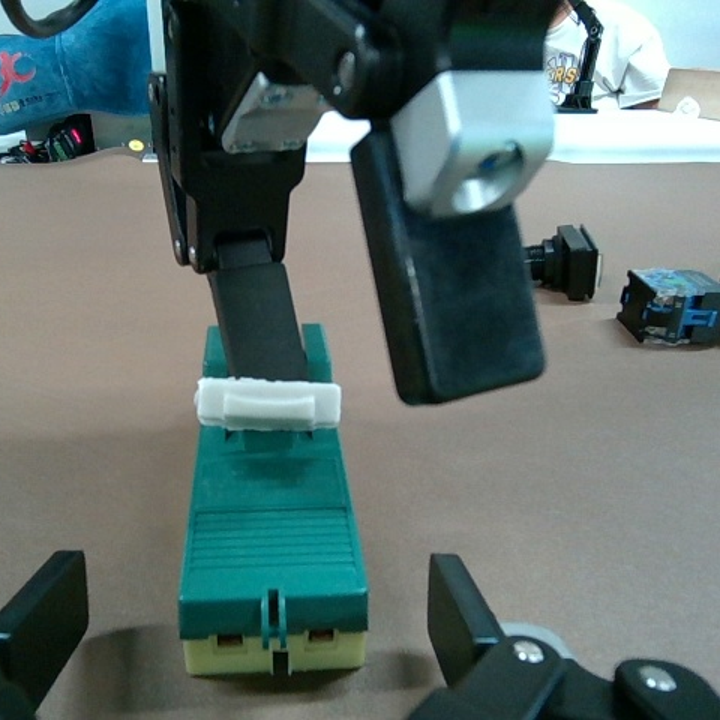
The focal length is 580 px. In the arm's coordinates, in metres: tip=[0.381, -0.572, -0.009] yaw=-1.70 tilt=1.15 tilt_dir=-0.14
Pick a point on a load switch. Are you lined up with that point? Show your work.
Load switch: pixel (266, 539)
Where the gripper would land if lowered straight down: (257, 586)
Gap right in the picture: about 0.003 m
Gap up in the picture: about -0.011 m (measured parallel to the ground, though from here the point appears above the landing spot)
Picture right, in the arm's axes = (cos(yaw), sin(yaw)) = (cos(-1.70), sin(-1.70)) = (-0.129, -0.992)
Picture up, in the arm's axes = (-sin(yaw), cos(yaw)) = (0.992, -0.129)
Move = gap right * picture right + gap up * picture up = 0.003 * (-0.129, -0.992) + (-0.011) * (0.992, -0.129) = (-0.011, -0.002) m
Target = tip + move = (0.381, -0.572) + (-0.011, -0.002) = (0.370, -0.574) m
Length of the move = sqrt((-0.011)^2 + (-0.002)^2) = 0.011 m
Lined up (within 0.02 m)? 0.011 < 0.02, so yes
